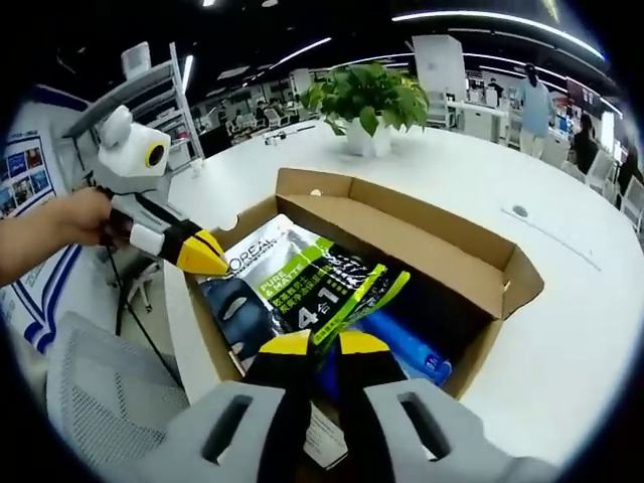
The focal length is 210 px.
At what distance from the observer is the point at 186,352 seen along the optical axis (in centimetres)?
20.4

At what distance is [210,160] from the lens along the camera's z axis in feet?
3.88

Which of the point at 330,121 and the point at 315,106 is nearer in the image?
the point at 315,106

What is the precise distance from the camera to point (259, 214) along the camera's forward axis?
0.28 metres

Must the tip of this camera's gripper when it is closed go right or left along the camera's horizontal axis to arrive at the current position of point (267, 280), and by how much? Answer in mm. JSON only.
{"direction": "left", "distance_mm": 58}

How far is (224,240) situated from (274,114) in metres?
5.23

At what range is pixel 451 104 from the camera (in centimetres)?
223.0

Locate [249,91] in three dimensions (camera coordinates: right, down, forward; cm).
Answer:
(-221.4, -439.2, 495.9)

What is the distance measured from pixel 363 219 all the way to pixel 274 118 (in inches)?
205.60

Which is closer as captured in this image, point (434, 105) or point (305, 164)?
point (305, 164)

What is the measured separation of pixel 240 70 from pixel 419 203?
6.60 m

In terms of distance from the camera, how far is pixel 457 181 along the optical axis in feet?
1.33

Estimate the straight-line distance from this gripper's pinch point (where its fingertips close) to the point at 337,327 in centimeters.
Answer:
0.3

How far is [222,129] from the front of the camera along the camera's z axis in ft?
7.24

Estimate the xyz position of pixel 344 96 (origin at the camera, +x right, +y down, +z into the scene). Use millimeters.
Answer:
(55, -363, 455)

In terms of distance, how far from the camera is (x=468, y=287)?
0.428 feet

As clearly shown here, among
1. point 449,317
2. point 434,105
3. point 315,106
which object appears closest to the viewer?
point 449,317

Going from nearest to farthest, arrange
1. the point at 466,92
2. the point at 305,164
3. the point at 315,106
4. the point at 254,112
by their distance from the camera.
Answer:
1. the point at 315,106
2. the point at 305,164
3. the point at 466,92
4. the point at 254,112

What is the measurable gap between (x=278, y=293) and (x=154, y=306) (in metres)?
1.84

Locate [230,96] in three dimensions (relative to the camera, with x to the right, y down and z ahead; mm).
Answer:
(-2730, -4201, 4826)

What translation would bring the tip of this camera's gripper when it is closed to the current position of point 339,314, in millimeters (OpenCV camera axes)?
(0, -5, 5)

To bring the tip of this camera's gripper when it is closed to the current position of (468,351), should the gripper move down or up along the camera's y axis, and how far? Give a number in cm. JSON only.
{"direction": "down", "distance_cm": 2.3}

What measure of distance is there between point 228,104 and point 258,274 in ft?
22.26

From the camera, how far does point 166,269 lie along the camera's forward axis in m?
0.35

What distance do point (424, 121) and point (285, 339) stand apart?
607 mm

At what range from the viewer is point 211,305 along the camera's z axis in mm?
165

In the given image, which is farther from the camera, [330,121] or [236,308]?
[330,121]
